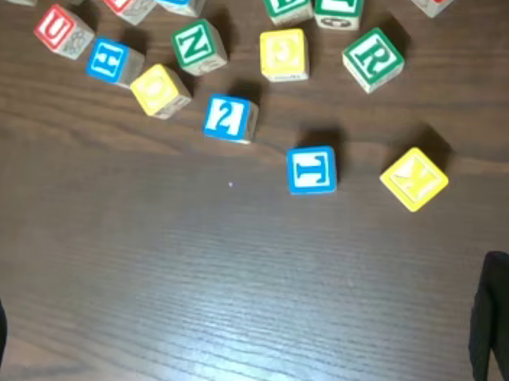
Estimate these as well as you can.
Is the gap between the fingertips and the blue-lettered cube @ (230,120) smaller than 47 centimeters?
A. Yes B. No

A

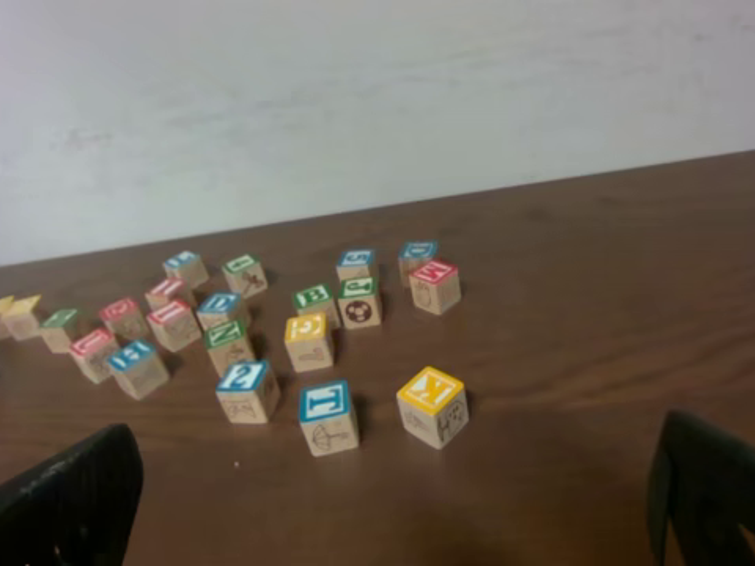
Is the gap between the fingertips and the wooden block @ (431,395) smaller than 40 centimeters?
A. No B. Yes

B

